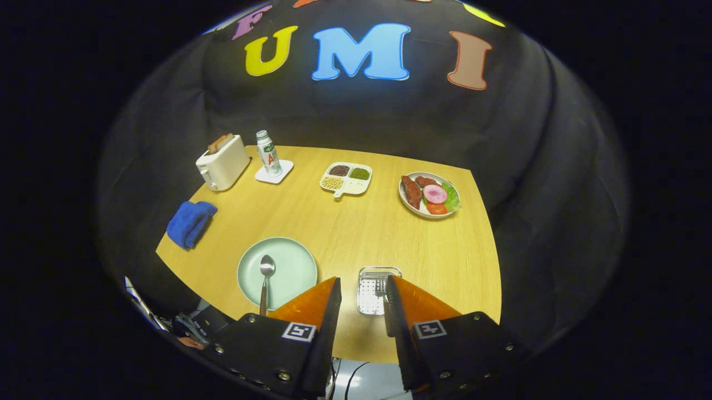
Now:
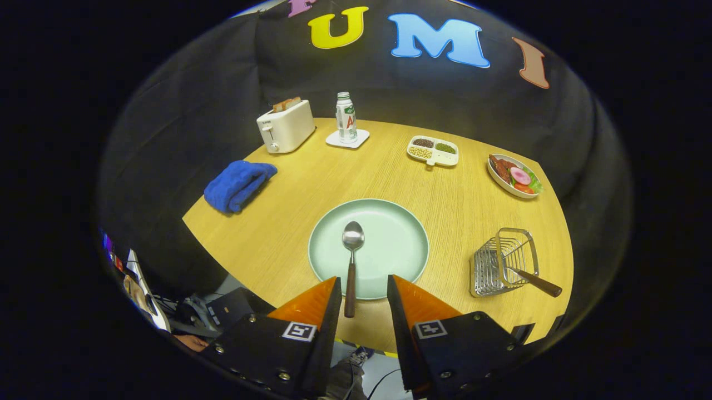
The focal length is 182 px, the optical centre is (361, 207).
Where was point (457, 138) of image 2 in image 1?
[379, 157]
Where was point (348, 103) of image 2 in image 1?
[266, 142]
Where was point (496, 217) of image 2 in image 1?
[396, 243]
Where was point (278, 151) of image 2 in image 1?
[217, 189]
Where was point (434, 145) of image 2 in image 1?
[348, 172]
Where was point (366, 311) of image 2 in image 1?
hidden
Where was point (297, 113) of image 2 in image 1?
[228, 152]
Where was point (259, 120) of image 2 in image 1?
[197, 163]
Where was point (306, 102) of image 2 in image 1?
[237, 137]
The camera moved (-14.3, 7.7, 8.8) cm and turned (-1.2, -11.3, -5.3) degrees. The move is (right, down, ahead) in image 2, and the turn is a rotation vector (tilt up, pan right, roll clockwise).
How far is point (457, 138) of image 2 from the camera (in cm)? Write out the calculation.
Same point in image 1: (379, 157)
Lens distortion: too large to triangulate
Estimated depth ≈ 60.9 cm
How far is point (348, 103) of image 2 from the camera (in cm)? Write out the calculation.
Same point in image 1: (266, 142)
Lens distortion: too large to triangulate
Estimated depth ≈ 46.8 cm
